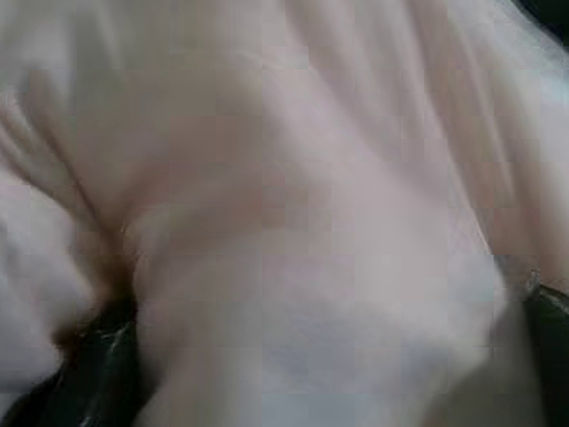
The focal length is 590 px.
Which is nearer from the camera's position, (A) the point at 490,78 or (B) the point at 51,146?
(B) the point at 51,146

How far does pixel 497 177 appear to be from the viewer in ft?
0.387

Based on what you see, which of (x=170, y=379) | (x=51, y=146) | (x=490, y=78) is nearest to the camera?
(x=170, y=379)

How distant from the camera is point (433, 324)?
0.088 m

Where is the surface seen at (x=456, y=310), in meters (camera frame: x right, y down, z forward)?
(0.027, 0.015, 0.094)

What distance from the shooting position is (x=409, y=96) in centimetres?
11.6

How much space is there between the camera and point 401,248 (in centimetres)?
9.2

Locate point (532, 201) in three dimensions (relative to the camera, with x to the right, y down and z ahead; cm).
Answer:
(4.9, -0.2, 11.7)

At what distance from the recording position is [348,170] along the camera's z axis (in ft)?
0.309

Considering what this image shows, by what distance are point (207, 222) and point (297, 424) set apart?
0.104 feet

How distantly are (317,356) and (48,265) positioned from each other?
0.129ft

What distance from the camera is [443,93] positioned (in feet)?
0.407

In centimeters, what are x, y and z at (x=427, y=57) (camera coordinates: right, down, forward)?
(3.0, -3.3, 12.7)

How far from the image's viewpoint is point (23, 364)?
0.244ft

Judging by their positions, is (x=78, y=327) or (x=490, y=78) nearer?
(x=78, y=327)

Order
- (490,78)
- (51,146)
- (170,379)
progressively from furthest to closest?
(490,78), (51,146), (170,379)

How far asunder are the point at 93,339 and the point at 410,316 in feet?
0.146

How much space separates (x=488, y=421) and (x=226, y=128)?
0.060 metres

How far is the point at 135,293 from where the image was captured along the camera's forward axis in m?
0.090

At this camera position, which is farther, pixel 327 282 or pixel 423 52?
pixel 423 52

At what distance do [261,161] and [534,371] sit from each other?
57 millimetres

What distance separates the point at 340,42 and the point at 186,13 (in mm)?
31

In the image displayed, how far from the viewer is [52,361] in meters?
0.078
